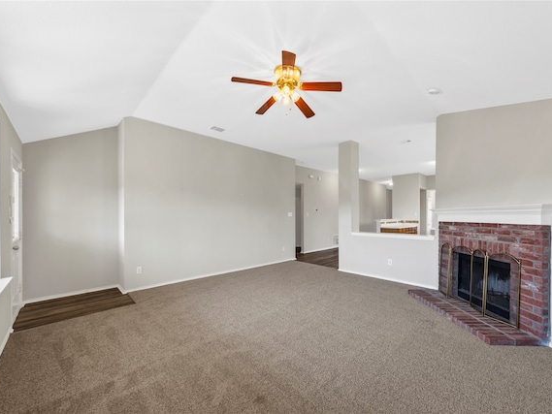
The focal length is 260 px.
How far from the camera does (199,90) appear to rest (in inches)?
123

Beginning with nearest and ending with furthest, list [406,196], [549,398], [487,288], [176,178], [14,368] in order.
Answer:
[549,398]
[14,368]
[487,288]
[176,178]
[406,196]

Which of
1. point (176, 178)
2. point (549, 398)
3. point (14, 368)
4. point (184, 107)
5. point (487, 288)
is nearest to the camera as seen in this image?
point (549, 398)

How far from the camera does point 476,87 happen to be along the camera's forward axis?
2.70 m

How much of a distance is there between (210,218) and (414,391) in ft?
13.3

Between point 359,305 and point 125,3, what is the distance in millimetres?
3677

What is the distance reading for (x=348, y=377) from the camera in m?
1.90

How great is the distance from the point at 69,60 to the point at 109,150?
8.25 ft

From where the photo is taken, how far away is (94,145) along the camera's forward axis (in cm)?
422

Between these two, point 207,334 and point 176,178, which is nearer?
point 207,334

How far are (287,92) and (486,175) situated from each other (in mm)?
2735

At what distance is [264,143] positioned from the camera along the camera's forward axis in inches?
212

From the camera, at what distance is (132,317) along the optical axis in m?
3.07

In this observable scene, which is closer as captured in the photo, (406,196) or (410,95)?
(410,95)

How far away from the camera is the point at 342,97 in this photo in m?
3.21

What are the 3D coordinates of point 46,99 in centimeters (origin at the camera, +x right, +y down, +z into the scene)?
(-226, -106, 262)

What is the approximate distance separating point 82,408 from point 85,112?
10.3 feet

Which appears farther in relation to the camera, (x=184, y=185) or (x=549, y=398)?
(x=184, y=185)

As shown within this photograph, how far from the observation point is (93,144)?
4.22 metres

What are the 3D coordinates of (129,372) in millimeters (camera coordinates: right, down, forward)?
(-1125, 1277, 2032)

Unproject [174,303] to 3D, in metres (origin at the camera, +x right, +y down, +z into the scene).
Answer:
(-1.35, 1.29, 3.48)

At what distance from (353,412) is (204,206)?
13.1ft

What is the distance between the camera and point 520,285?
2537 millimetres
